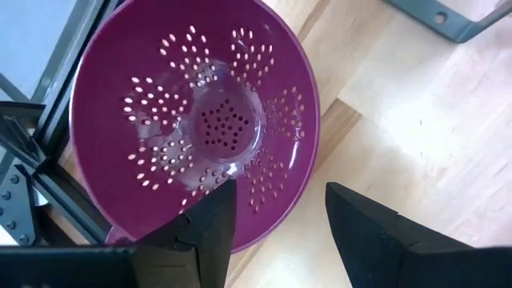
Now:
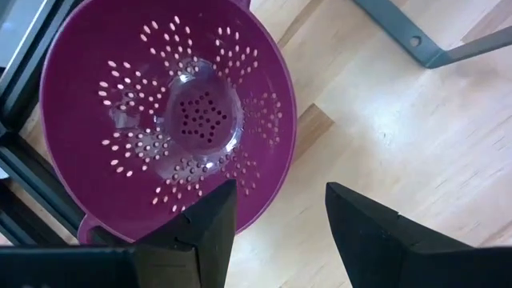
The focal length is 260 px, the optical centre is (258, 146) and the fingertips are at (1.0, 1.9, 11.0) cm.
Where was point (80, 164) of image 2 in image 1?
[108, 177]
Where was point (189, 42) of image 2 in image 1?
[206, 52]
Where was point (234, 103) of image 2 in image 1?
[255, 107]
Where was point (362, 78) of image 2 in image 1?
[386, 64]
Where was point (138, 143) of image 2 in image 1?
[162, 157]
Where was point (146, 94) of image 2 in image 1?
[168, 108]
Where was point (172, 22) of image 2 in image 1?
[188, 33]
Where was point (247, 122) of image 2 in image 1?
[269, 124]
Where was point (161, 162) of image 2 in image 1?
[186, 174]
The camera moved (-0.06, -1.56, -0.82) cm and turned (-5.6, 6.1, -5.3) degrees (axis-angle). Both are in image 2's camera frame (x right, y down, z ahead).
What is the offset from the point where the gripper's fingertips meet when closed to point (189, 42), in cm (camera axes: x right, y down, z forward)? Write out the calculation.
Match in image 1: (206, 52)
Lens distortion: small
With the camera's turn undone = (206, 52) rotated by (5.6, -6.1, 5.3) degrees = (184, 13)
Shift in y = 13 − 42 = -29 px
Pixels from centre = 13 − 146 = -133 px
Depth = (focal length × move down − pixels from centre × move ahead) ÷ shift = (260 × (-1.56) − (-133) × (-0.82)) ÷ (-29) = (-405.6 − 109.06) ÷ (-29) = -514.66 ÷ (-29) = 17.7 cm
Right of the camera = (x − centre x) × depth ÷ focal length = (189 − 258) × 17.7 ÷ 260 = -4.7 cm
Down from the camera = (y − centre y) × depth ÷ focal length = (42 − 146) × 17.7 ÷ 260 = -7.1 cm
From the fingertips = (right, down, depth) − fingertips = (-4.7, -7.1, 17.7) − (1.0, 1.9, 11.0) = (-5.7, -9.0, 6.7) cm
Is that point where the fingertips would close? no
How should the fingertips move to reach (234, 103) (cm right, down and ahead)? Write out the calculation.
Match in image 1: (255, 107)
Lens distortion: small
With the camera's turn undone = (255, 107) rotated by (5.6, -6.1, 5.3) degrees = (232, 79)
Shift in y = 79 − 103 = -24 px
Pixels from centre = 79 − 146 = -67 px
Depth = (focal length × move down − pixels from centre × move ahead) ÷ shift = (260 × (-1.56) − (-67) × (-0.82)) ÷ (-24) = (-405.6 − 54.94) ÷ (-24) = -460.54 ÷ (-24) = 19.2 cm
Right of the camera = (x − centre x) × depth ÷ focal length = (234 − 258) × 19.2 ÷ 260 = -1.8 cm
Down from the camera = (y − centre y) × depth ÷ focal length = (103 − 146) × 19.2 ÷ 260 = -3.2 cm
From the fingertips = (right, down, depth) − fingertips = (-1.8, -3.2, 19.2) − (1.0, 1.9, 11.0) = (-2.8, -5.1, 8.2) cm
Is that point where the fingertips would close? no
